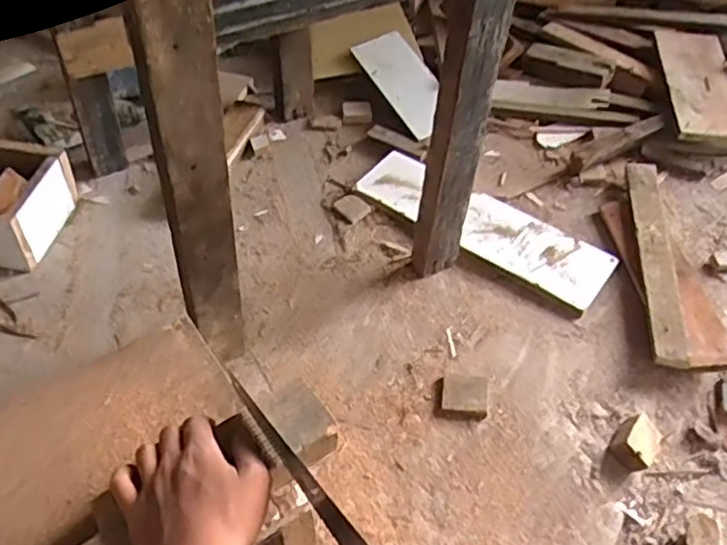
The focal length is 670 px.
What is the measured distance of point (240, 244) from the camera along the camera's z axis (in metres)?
1.011

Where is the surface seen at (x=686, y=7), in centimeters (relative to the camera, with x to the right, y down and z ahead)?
(66.6, -54.7, 138.7)

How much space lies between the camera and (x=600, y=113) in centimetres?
119.6

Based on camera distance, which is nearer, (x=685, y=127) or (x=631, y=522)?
(x=631, y=522)

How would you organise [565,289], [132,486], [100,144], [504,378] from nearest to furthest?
[132,486], [504,378], [565,289], [100,144]

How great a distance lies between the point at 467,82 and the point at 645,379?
1.482 ft

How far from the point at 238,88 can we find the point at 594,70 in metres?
0.659

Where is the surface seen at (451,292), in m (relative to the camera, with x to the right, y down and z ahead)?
(0.127, 0.028, 0.966)

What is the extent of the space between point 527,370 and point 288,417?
43.6 centimetres

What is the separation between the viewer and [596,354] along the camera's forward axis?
2.970 ft

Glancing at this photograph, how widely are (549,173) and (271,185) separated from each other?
0.469m

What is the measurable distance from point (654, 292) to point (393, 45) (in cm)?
64.8

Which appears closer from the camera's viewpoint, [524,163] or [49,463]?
[49,463]

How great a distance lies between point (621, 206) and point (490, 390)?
40.6cm

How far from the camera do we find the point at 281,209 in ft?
3.521

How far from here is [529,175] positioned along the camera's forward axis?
1.137 metres

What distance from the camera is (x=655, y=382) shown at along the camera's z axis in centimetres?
88.0

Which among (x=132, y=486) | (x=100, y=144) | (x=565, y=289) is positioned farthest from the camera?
(x=100, y=144)

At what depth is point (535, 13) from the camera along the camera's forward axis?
1338 mm

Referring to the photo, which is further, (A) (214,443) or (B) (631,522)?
(B) (631,522)

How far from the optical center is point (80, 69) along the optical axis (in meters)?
0.968

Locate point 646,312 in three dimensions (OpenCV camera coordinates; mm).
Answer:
(391, 55, 931)

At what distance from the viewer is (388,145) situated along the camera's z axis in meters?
1.151
